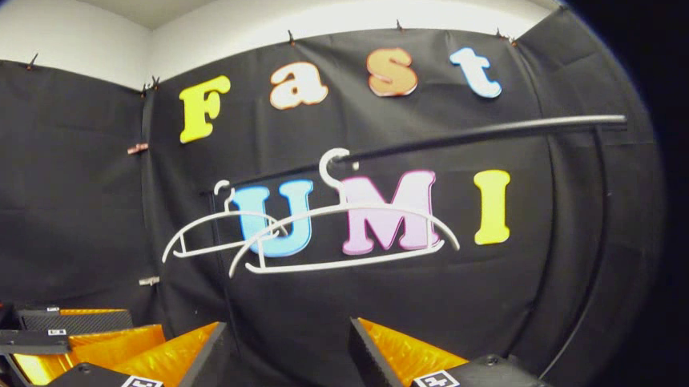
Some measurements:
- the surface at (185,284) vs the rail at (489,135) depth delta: 641 mm.
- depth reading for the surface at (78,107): 553 mm.
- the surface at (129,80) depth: 972 mm.
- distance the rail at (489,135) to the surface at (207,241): 992 mm.
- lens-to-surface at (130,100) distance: 821 mm.
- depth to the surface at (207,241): 885 mm.
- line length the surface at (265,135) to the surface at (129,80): 1096 mm.
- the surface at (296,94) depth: 892 mm.
